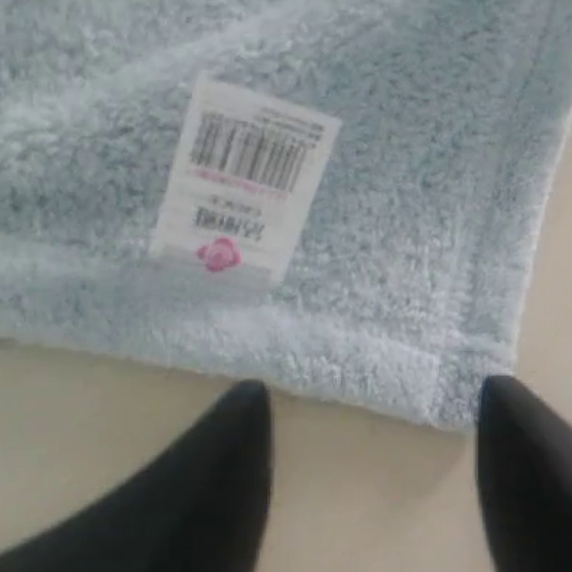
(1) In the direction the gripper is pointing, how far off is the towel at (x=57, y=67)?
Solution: Estimated 61 millimetres.
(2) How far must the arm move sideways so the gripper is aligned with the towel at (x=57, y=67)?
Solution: 70 millimetres left or so.
